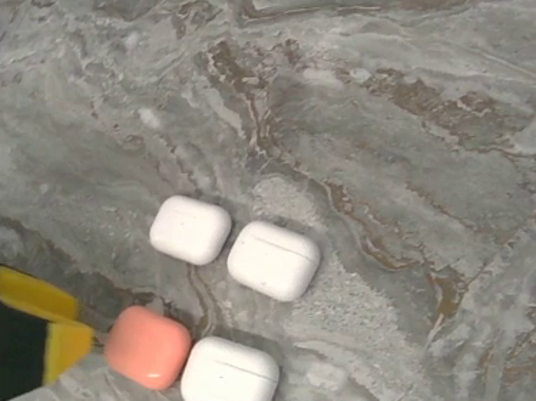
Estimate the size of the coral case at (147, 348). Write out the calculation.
True size ≈ 4.4 cm
Edges: (132, 379), (164, 315)
Apparent size = √((164 - 132)² + (379 - 315)²) = 72 px
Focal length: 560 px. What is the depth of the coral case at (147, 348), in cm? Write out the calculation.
Distance from the camera = focal length × true size / apparent size = 560 × 4.4 / 72 = 34.2 cm
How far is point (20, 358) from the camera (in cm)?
31.1
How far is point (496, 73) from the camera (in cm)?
39.1
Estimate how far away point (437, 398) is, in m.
0.30
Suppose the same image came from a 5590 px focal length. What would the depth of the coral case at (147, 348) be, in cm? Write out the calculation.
Distance from the camera = focal length × true size / apparent size = 5590 × 4.4 / 72 = 341.6 cm
